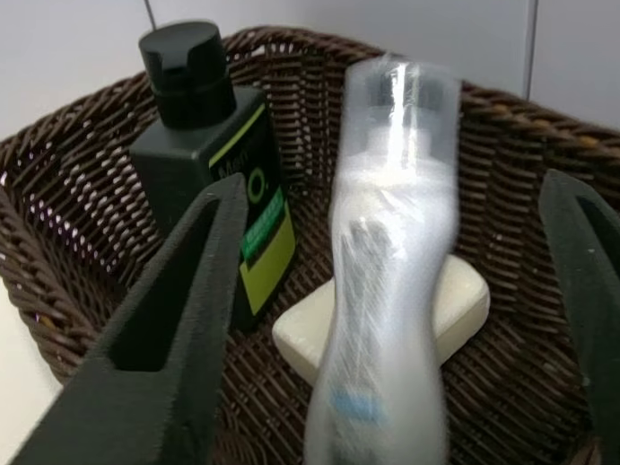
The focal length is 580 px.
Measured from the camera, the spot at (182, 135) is 24.1 centimetres away.
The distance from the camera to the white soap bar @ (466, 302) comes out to 25.6 centimetres.
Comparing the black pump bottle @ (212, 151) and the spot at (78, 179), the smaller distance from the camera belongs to the black pump bottle @ (212, 151).
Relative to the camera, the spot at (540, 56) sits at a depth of 23.5 centimetres.
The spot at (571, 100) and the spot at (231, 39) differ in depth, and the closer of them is the spot at (571, 100).
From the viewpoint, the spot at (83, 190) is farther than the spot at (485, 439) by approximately 7.0 centimetres.
